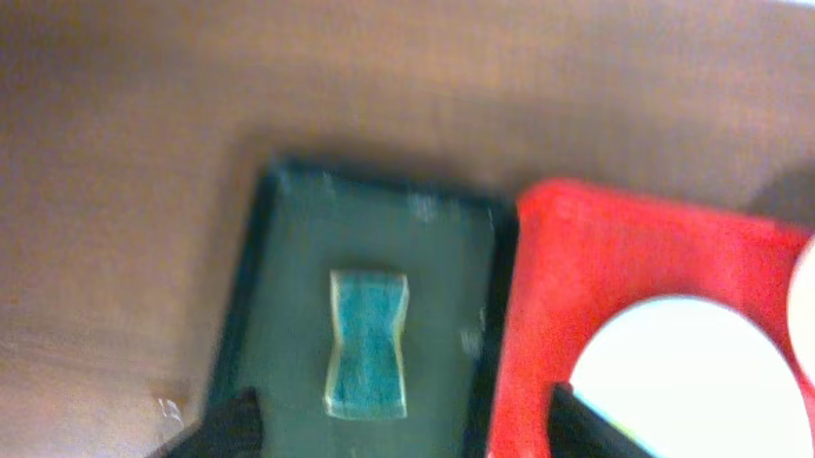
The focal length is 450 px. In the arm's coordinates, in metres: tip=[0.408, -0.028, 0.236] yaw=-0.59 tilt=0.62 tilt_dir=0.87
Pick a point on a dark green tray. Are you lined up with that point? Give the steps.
Dark green tray: at (338, 219)
Going straight down, the gripper lands at: (380, 349)
Error right in the picture ≈ -0.034 m
Error up in the picture ≈ 0.096 m
Picture right, in the arm's axes = (cos(yaw), sin(yaw)) = (cos(-0.59), sin(-0.59)) = (0.831, -0.556)
Picture up, in the arm's axes = (-sin(yaw), cos(yaw)) = (0.556, 0.831)
Move = error right * picture right + error up * picture up = -0.034 * (0.831, -0.556) + 0.096 * (0.556, 0.831) = (0.025, 0.099) m
Goal = tip + move = (0.408, -0.028) + (0.025, 0.099) = (0.433, 0.071) m
Length of the move = sqrt(0.025^2 + 0.099^2) = 0.102 m
Lined up (within 0.02 m)? 0.102 >= 0.02, so no
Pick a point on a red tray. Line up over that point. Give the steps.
Red tray: at (617, 248)
Going straight down, the gripper lands at: (380, 349)
Error right in the picture ≈ 0.191 m
Error up in the picture ≈ 0.079 m
Picture right, in the arm's axes = (cos(yaw), sin(yaw)) = (cos(-0.59), sin(-0.59)) = (0.831, -0.556)
Picture up, in the arm's axes = (-sin(yaw), cos(yaw)) = (0.556, 0.831)
Move = error right * picture right + error up * picture up = 0.191 * (0.831, -0.556) + 0.079 * (0.556, 0.831) = (0.203, -0.041) m
Goal = tip + move = (0.408, -0.028) + (0.203, -0.041) = (0.611, -0.069) m
Length of the move = sqrt(0.203^2 + (-0.041)^2) = 0.207 m
Lined up before moving (within 0.02 m)? 0.207 >= 0.02, so no
